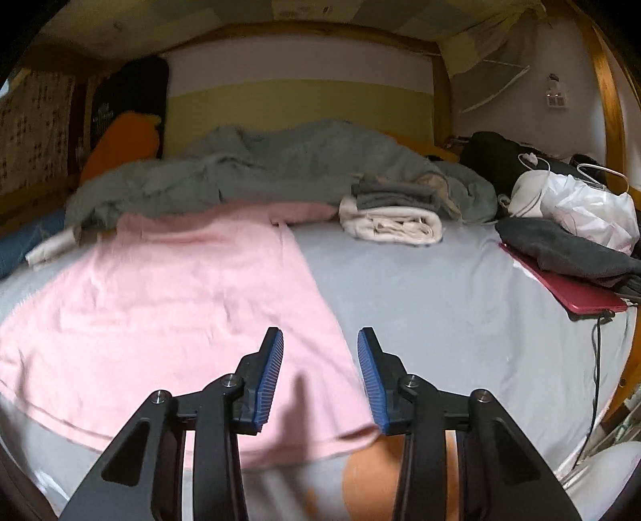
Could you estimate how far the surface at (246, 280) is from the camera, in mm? 265 mm
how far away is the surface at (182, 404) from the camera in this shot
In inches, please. 2.5 in
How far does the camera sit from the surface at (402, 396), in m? 0.069 m
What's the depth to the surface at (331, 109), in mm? 1018 mm
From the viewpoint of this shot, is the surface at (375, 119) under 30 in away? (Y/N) N
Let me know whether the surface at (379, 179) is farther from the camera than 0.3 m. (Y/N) Y
